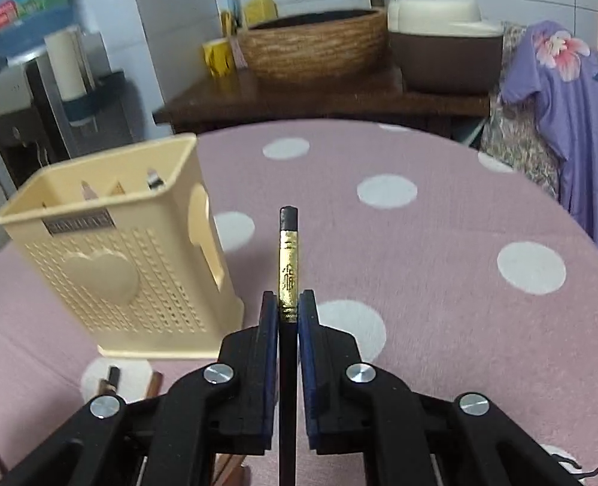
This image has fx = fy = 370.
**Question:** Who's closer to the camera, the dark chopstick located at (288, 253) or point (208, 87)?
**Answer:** The dark chopstick located at (288, 253).

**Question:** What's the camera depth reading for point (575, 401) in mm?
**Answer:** 186 mm.

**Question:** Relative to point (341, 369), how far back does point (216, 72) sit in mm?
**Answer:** 940 mm.

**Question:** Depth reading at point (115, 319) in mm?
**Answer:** 250 mm.

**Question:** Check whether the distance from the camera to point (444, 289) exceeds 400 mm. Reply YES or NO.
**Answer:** NO.

